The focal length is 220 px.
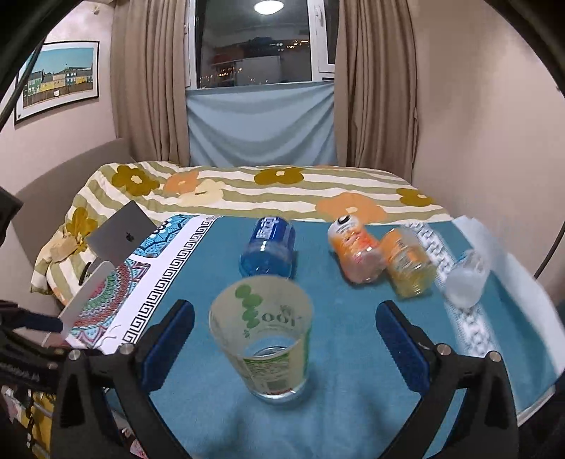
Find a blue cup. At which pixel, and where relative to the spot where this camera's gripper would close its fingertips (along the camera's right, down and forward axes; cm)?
(268, 247), offset (-1.7, -2.9, 12.1)

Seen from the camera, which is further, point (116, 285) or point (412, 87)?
point (412, 87)

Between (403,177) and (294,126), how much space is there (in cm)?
84.8

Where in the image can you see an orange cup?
(355, 251)

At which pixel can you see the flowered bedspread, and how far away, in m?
(283,191), 0.970 m

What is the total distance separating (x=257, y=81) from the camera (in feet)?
4.055

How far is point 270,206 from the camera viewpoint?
867mm

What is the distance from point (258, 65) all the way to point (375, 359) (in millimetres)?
1717

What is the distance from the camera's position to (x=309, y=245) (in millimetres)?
348

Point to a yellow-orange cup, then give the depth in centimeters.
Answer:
[410, 261], 22.6 centimeters

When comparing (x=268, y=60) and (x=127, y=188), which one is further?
(x=268, y=60)

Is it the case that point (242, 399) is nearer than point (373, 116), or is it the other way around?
point (242, 399)

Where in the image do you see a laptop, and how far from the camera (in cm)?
(118,235), 56.4 cm

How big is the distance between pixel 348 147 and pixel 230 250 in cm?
135.1

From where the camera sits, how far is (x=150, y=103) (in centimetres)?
109.2

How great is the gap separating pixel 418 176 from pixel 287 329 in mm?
1458

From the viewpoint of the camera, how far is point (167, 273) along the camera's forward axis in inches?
11.90

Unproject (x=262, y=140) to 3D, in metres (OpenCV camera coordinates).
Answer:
(-0.148, -0.731, 1.455)

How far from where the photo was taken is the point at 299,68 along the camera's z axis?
117.5cm

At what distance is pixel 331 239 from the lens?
0.304m

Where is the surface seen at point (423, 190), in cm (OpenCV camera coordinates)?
(90.0, -32.5, 114.9)

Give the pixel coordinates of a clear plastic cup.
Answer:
(267, 335)

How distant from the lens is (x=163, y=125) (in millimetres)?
1214
